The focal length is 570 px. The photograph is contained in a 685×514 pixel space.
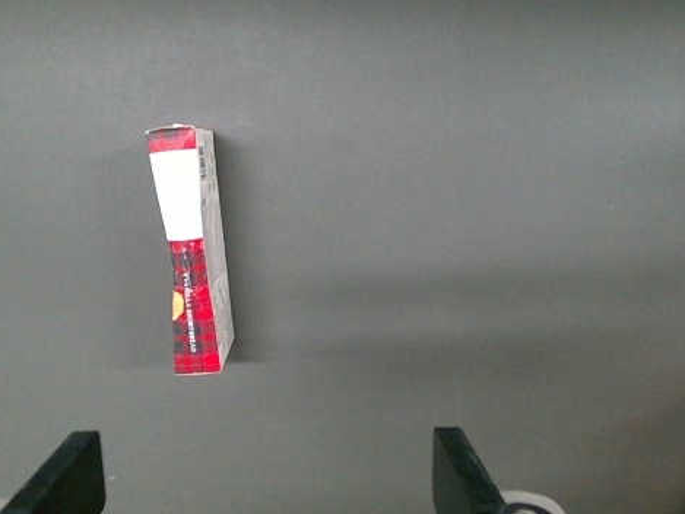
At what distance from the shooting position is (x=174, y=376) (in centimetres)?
57.2

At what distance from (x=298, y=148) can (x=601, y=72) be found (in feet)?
0.91

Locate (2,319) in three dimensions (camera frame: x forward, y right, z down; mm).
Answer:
(527, -330, 60)

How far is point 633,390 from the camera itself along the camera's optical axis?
1.919ft

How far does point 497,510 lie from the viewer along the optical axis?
104 mm

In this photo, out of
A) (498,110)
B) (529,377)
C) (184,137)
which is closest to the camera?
(184,137)

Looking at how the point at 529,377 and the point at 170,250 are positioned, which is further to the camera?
the point at 529,377

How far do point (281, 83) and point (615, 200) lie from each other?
326mm

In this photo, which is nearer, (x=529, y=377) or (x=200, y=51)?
(x=200, y=51)

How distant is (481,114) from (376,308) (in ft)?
0.67

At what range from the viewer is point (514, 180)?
0.53m

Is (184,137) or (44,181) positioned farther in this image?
(44,181)

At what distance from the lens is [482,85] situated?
1.673 feet

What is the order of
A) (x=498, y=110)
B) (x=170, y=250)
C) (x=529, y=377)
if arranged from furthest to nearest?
(x=529, y=377), (x=498, y=110), (x=170, y=250)

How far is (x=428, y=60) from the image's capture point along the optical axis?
1.648ft

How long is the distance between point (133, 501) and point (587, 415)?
47.6cm

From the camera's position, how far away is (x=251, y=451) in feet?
1.89

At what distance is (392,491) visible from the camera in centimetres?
59.8

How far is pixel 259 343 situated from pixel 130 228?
0.540ft

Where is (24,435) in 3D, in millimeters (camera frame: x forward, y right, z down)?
(557, -325, 183)

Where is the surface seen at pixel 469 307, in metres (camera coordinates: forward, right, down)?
(0.556, 0.122, 0.049)

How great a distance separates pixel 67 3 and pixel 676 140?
55.6cm

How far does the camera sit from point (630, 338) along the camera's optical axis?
22.55 inches
